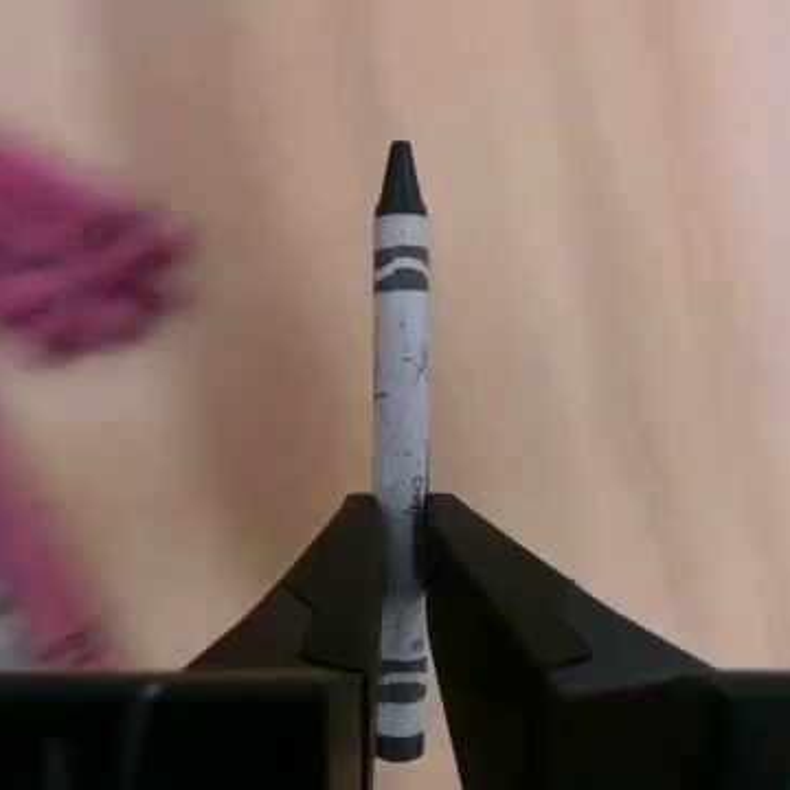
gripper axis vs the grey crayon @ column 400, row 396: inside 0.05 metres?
Yes
